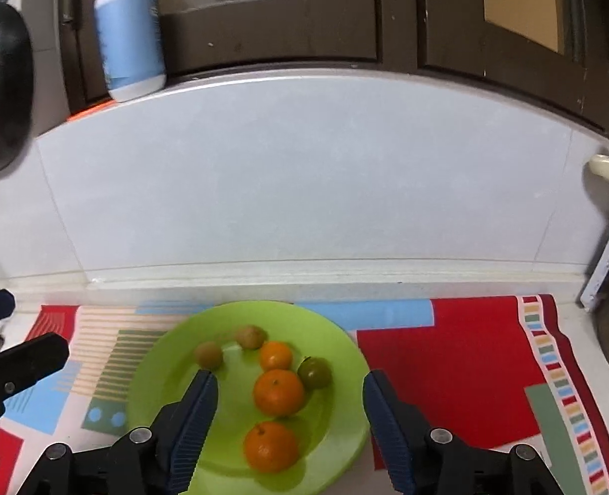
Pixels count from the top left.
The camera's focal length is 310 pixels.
In the depth comparison of the point at 504,405 and the point at 307,453, the closer one is the point at 307,453.
The depth of the patterned mat seen at 460,363 minus the depth of the point at 434,478 comes out to 0.210 meters.
Comparing how far the green plate seen at 336,348 and the point at 390,428 are from the camera, the farther is the green plate seen at 336,348.
The distance between the lens and the green tomato seen at 315,371 is 0.240 meters.
